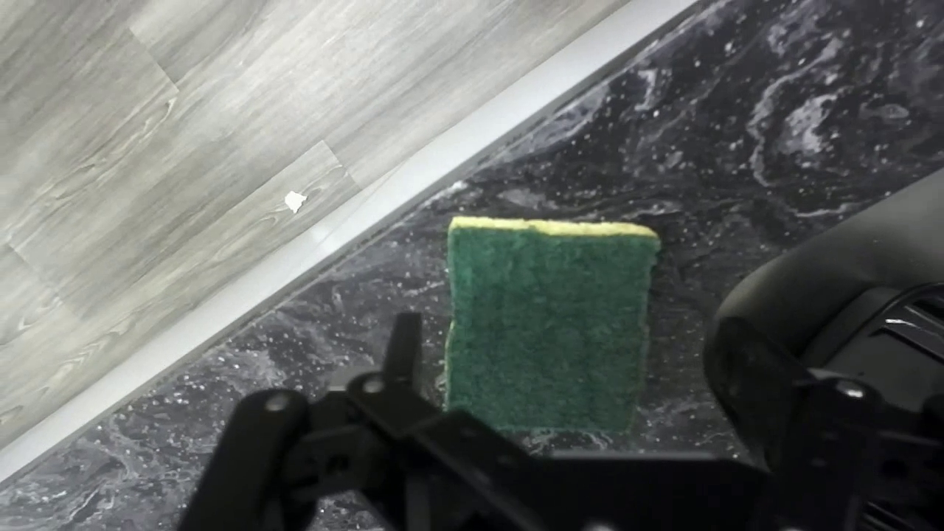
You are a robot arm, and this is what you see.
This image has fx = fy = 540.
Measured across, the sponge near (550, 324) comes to 6.7 centimeters.
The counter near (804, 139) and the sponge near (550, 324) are 10.3 centimeters apart.
